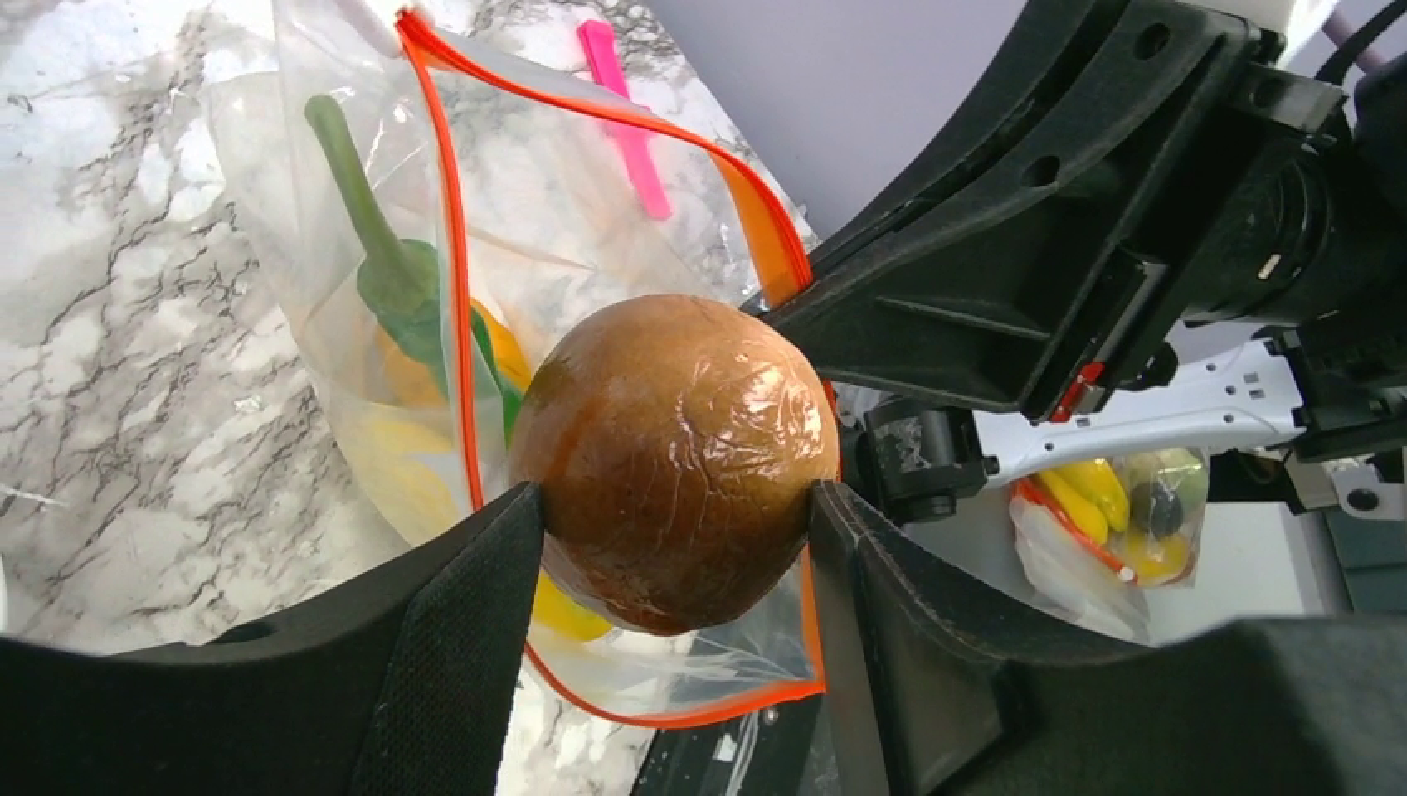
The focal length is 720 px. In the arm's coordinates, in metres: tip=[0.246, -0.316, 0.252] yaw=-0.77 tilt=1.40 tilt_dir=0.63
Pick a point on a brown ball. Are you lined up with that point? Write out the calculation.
Brown ball: at (676, 440)
Spot straight below the gripper: (674, 496)
Error right in the picture ≈ -0.016 m
Error up in the picture ≈ 0.002 m
Picture right, in the arm's axes = (cos(yaw), sin(yaw)) = (cos(-0.77), sin(-0.77)) = (0.718, -0.696)
Picture up, in the arm's axes = (-sin(yaw), cos(yaw)) = (0.696, 0.718)
Move = error right × picture right + error up × picture up = -0.016 × (0.718, -0.696) + 0.002 × (0.696, 0.718) = (-0.010, 0.013) m
Goal = tip + move = (0.246, -0.316) + (-0.010, 0.013) = (0.236, -0.303) m
Distance to move = √((-0.010)² + 0.013²) = 0.016 m
Lined up (within 0.02 m)? 0.016 < 0.02, so yes
